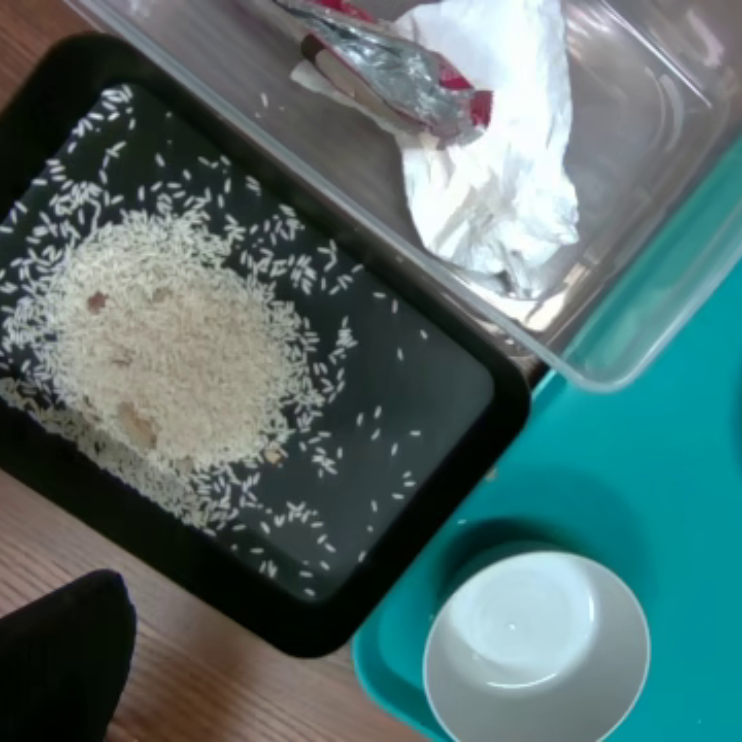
(1) Does the matte black tray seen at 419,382 appear on the left or right relative to the tool tip?
(a) left
(b) right
Solution: a
(2) Does the bowl seen at 538,642 appear on the left or right relative to the tool tip?
(a) right
(b) left
Solution: a
(3) If I want the jaws centered on the bowl seen at 538,642 vertically in the wrist view, how far up or down do I go?
(a) 24 cm up
(b) 24 cm down
Solution: b
(4) how much further does the gripper need to advance to be level with the matte black tray
(a) 25 cm
(b) 48 cm
(c) 13 cm
Solution: a
(5) If we only count the gripper's forward direction, how far is the bowl seen at 538,642 from the fingertips?
(a) 3 cm
(b) 11 cm
(c) 6 cm
(d) 21 cm
Solution: d
